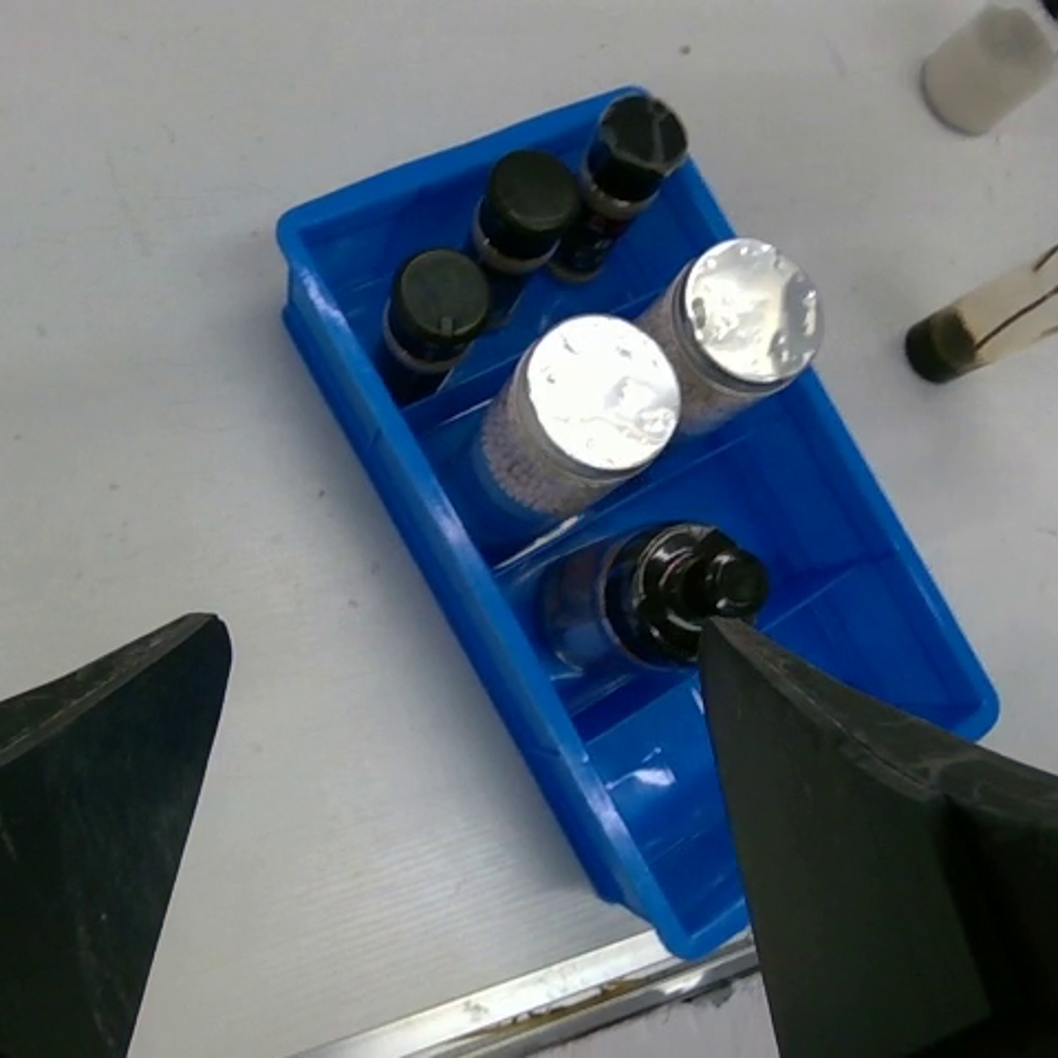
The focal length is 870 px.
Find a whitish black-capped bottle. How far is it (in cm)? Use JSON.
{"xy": [441, 298], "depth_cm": 33.5}
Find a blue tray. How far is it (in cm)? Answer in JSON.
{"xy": [618, 754], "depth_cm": 43.1}
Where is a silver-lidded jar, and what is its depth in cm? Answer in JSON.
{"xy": [735, 325], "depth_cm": 31.5}
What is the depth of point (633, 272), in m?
0.469
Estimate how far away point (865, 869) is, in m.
0.082
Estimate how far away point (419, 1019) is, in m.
0.391
